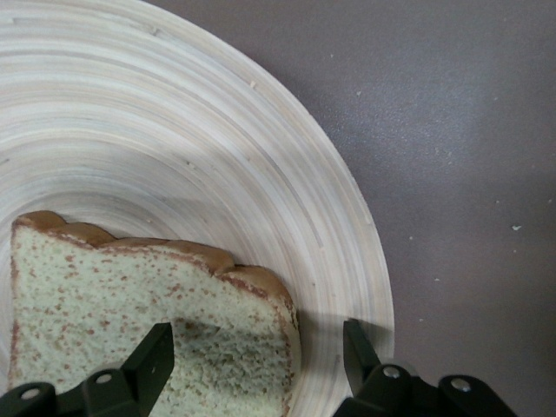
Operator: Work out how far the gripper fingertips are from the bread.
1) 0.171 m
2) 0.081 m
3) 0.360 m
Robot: 2) 0.081 m
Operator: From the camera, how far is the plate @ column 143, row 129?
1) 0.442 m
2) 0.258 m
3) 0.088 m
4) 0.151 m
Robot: 4) 0.151 m
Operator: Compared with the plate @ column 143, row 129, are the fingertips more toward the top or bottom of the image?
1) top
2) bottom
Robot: 2) bottom
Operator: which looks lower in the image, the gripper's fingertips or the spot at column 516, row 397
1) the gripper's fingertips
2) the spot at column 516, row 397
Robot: 2) the spot at column 516, row 397
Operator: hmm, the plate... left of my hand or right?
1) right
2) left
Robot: 2) left
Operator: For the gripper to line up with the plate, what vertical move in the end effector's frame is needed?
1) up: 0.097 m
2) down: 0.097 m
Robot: 1) up: 0.097 m
